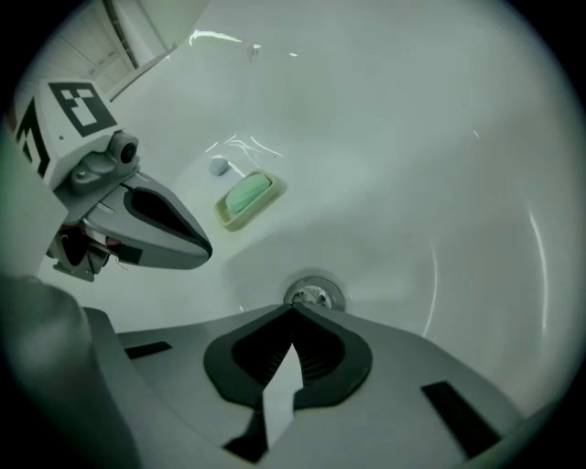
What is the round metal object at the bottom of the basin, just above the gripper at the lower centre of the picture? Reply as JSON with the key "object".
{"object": "drain"}

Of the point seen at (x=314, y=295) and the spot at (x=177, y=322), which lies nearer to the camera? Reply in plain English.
The point seen at (x=314, y=295), I think.

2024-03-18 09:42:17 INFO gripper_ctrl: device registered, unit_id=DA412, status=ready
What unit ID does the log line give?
The unit ID in the log line is DA412.

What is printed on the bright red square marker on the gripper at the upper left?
The marker is black and white, not red.

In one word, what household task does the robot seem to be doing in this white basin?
Cleaning

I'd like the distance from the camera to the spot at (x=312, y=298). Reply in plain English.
Close to 13.7 centimeters.

